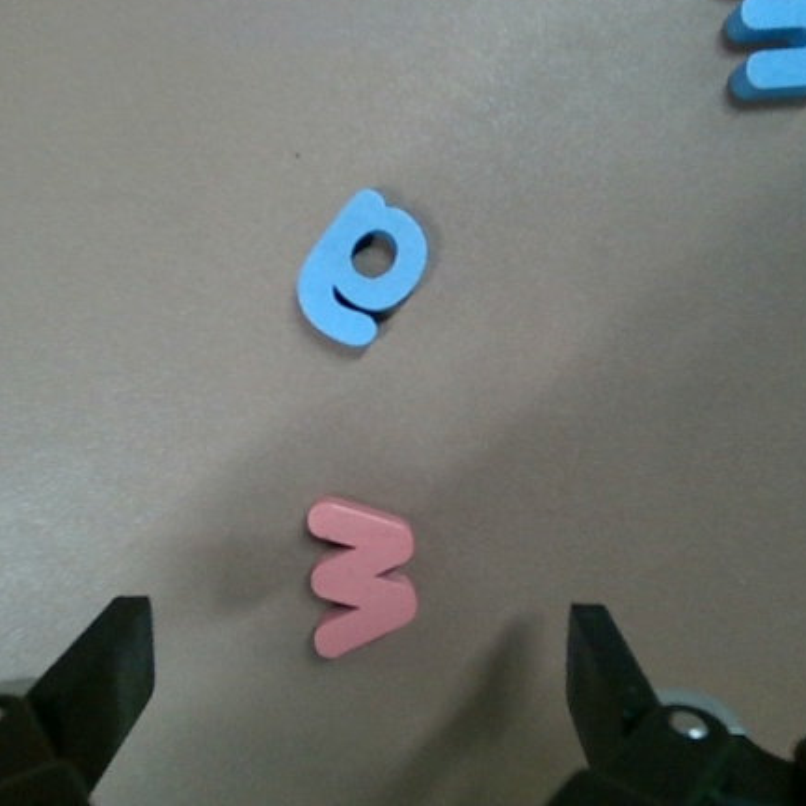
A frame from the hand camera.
- I need to know whether the blue a-like letter near [360, 268] is less than 2 inches from the hand's fingertips. Yes or no?
- no
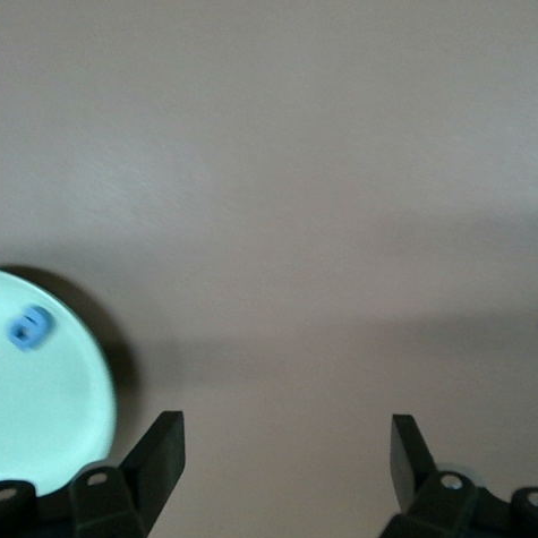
- I need to know whether the blue a-like letter near [32, 326] is less than 5 inches from the hand's fingertips. Yes or no?
- no
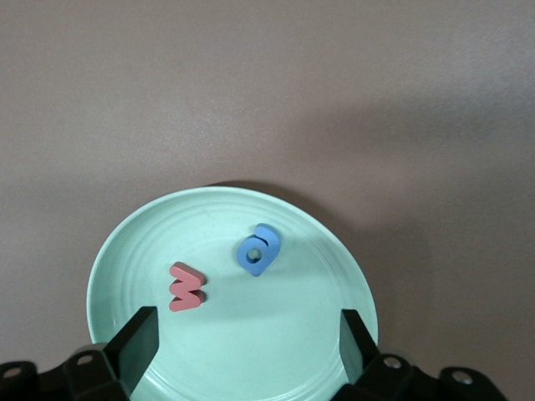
- I need to know whether the blue rounded letter near [258, 249] is less than 4.4 inches from the hand's fingertips. Yes or no?
- yes
